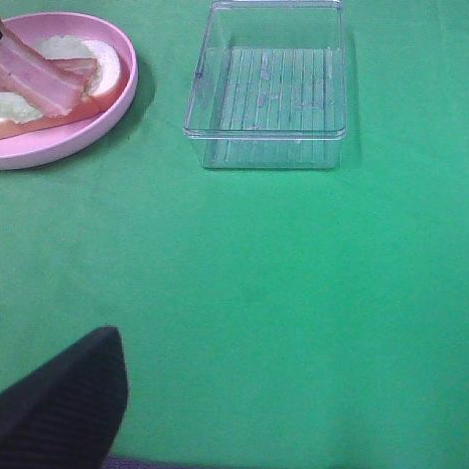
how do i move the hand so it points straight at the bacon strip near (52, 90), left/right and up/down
The end effector points straight at the bacon strip near (52, 90) after shifting 218 mm left and 22 mm up.

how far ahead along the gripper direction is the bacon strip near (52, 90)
The forward offset of the bacon strip near (52, 90) from the gripper's fingertips along the tool axis is 376 mm.

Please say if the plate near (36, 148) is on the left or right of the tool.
Relative to the end effector, the plate falls on the left.

